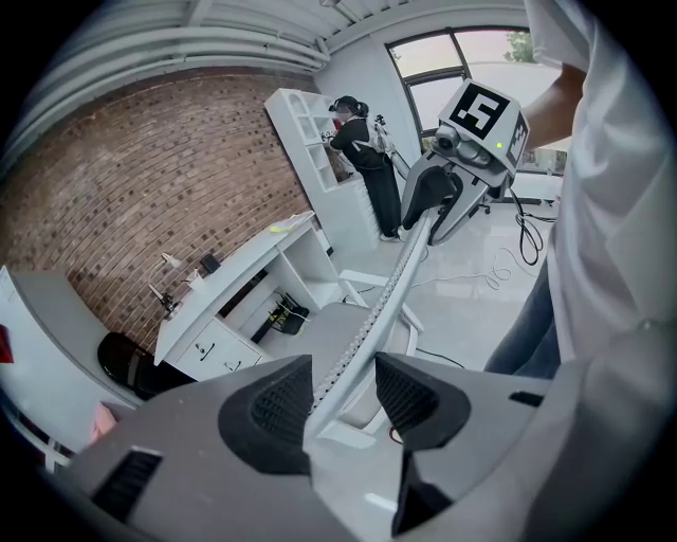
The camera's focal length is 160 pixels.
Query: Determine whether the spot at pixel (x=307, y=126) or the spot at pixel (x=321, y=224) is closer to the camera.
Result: the spot at pixel (x=307, y=126)
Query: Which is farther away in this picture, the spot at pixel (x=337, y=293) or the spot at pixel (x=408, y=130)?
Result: the spot at pixel (x=408, y=130)
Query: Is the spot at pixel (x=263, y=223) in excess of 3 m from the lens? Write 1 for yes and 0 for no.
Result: 0
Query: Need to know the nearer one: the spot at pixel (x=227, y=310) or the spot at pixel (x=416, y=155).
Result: the spot at pixel (x=227, y=310)
